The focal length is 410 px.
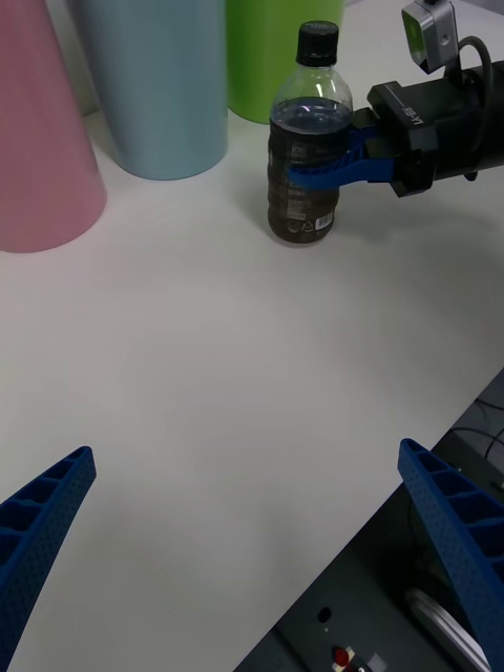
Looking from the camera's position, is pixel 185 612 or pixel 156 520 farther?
pixel 156 520

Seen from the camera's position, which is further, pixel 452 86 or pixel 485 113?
pixel 452 86

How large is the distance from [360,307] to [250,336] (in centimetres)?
10.9

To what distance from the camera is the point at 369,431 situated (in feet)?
1.06

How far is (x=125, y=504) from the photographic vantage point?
0.30 m

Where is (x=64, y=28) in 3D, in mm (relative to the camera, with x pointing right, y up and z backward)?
(-209, 348, -460)

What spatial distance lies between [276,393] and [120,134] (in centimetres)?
34.3

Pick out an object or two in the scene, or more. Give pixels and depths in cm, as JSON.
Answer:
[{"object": "bottle", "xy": [305, 159], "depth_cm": 35.3}]

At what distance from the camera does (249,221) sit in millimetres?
459

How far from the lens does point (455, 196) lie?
47.7 cm

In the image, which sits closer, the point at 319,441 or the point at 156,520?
the point at 156,520

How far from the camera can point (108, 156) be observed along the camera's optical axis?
52.5 centimetres

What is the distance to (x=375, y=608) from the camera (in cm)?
78.0

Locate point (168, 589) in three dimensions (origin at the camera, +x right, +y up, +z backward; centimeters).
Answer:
(-5.3, -16.4, -26.7)

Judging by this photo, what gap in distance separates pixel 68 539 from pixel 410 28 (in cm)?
45.3

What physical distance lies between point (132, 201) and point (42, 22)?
184mm

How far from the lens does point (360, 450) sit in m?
0.32

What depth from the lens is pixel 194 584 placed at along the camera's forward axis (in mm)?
269
